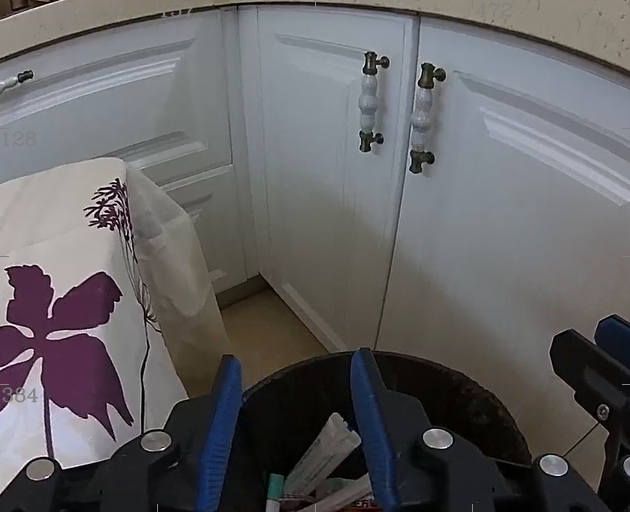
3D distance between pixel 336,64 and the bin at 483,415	43.1 cm
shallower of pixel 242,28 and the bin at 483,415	The bin at 483,415
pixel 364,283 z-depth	59.9 cm
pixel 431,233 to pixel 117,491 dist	42.8 cm
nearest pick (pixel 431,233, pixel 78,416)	Pixel 78,416
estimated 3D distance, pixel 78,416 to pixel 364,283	50.3 cm
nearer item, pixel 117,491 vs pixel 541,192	Pixel 117,491
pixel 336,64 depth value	45.9 cm
